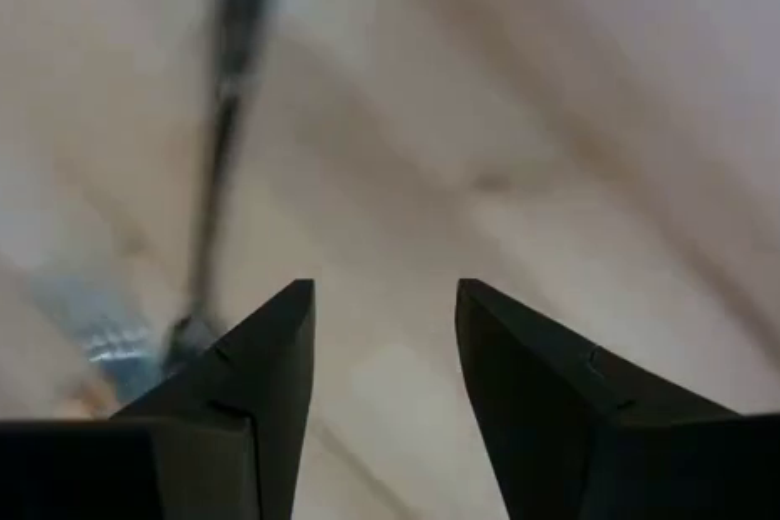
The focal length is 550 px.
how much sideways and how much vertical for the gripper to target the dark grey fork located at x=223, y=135 50 millimetres left; 19 millimetres up
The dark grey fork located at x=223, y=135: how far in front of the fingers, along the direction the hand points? 75 millimetres
